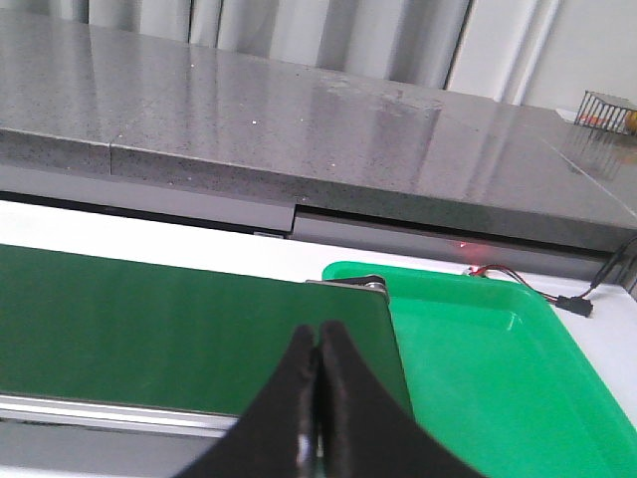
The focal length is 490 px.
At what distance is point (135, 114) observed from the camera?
65.7 centimetres

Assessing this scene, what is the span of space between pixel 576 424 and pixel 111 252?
0.495 metres

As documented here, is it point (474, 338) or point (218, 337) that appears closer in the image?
point (218, 337)

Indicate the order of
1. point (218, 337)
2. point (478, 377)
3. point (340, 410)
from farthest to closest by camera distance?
1. point (478, 377)
2. point (218, 337)
3. point (340, 410)

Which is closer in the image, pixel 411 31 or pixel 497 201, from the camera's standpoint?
pixel 497 201

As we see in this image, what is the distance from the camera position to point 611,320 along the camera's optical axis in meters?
0.607

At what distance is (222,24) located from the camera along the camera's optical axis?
3.419 ft

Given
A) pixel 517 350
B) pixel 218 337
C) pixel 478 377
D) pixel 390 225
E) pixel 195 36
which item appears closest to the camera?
pixel 218 337

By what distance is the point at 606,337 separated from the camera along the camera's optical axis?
22.54 inches

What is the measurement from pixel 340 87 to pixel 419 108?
164 millimetres

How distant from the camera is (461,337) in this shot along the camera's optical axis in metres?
0.527

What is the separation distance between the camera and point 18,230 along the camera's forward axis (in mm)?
550

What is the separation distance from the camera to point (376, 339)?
1.301 feet

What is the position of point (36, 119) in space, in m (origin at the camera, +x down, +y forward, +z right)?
(-0.128, 0.583, -0.329)

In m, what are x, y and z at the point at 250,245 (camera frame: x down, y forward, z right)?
(0.022, 0.607, -0.081)

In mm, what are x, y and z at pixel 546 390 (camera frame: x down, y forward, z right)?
(157, 477, 223)

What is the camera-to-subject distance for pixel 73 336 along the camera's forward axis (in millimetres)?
342

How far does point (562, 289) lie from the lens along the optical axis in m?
0.648

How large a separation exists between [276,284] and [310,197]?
0.625ft

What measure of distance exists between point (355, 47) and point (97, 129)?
0.676 m

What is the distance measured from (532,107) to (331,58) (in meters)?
0.500

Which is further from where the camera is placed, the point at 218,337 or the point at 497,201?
the point at 497,201

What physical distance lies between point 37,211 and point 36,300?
0.866 ft
